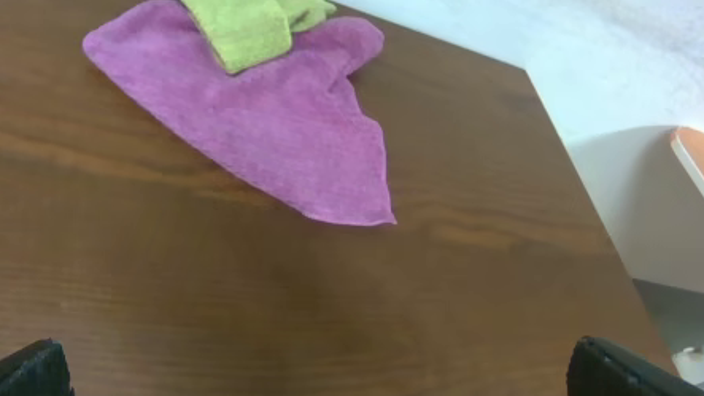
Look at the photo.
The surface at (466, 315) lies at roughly 18.0 in from the camera.
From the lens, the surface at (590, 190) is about 41.3 in away.
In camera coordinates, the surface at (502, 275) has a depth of 20.1 in.
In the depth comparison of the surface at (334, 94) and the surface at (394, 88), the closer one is the surface at (334, 94).
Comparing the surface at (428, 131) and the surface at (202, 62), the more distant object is the surface at (428, 131).
